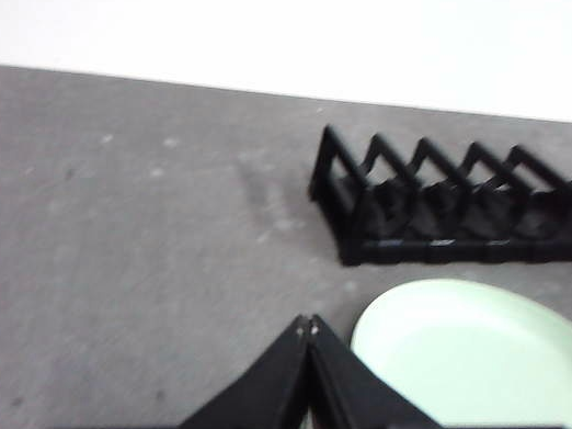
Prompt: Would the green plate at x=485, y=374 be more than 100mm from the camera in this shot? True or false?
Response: True.

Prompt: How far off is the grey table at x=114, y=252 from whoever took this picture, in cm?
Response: 38cm.

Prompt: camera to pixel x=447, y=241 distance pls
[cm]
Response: 44cm.

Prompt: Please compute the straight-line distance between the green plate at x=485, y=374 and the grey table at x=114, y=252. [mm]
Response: 282mm.

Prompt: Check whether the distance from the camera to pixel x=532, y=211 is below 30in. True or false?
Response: True.

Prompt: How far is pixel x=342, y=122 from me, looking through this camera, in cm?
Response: 71cm.

